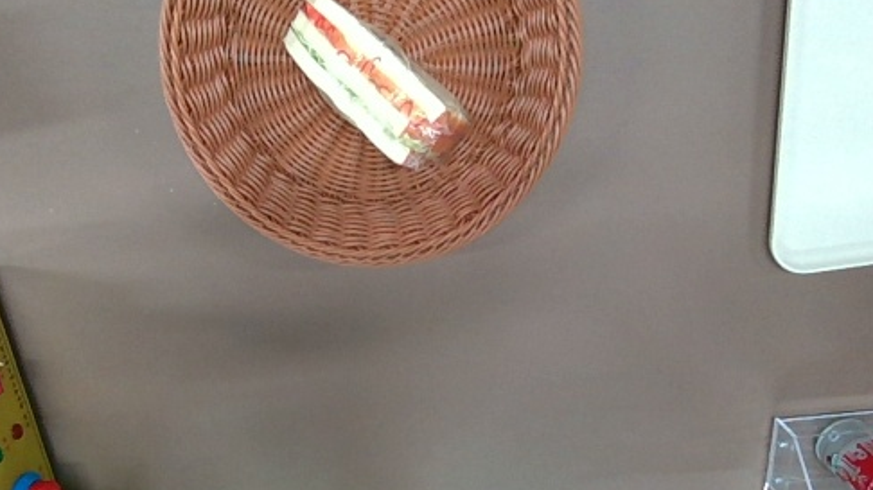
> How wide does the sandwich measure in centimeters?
5.2 centimeters
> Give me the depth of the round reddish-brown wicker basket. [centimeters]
54.0 centimeters
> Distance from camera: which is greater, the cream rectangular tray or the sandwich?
the cream rectangular tray
